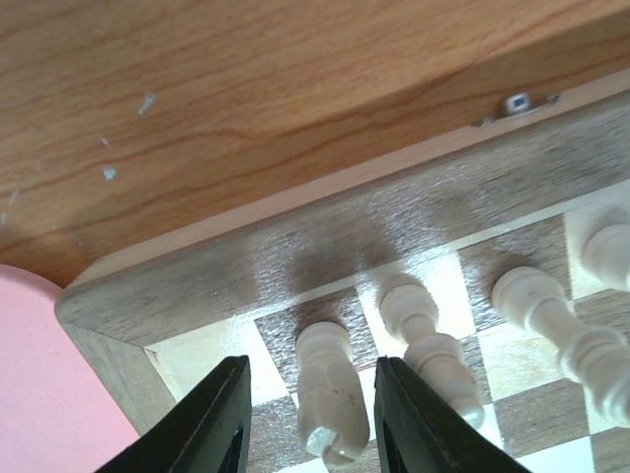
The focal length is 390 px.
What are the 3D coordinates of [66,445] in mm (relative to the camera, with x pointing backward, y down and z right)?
(-152, 82, -98)

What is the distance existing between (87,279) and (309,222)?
2.60 inches

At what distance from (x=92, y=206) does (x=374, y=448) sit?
4.84 inches

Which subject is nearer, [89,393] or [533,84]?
[533,84]

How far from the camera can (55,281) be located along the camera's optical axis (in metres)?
0.130

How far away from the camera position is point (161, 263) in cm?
10.6

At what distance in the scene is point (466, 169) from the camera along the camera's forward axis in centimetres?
10.2

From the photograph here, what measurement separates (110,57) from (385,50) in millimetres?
77

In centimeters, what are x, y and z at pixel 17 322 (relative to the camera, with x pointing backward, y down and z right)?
(-13.1, 2.9, -10.1)

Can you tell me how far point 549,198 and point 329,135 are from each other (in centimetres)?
6.4

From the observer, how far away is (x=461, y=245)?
0.110m

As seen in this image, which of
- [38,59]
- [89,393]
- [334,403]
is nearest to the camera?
[334,403]

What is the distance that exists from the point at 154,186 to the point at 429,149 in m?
0.084

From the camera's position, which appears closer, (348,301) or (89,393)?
(348,301)

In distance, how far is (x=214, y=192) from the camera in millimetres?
124

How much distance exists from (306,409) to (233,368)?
0.018 metres

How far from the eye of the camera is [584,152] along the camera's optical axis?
4.04 inches

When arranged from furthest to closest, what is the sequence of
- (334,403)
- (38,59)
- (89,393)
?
(89,393)
(38,59)
(334,403)

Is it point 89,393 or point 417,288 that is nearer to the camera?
point 417,288

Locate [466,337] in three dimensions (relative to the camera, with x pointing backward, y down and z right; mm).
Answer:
(-121, 31, 47)

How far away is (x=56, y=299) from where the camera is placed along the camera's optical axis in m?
0.109

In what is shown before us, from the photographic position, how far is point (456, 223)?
0.107 metres

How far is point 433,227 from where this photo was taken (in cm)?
10.7
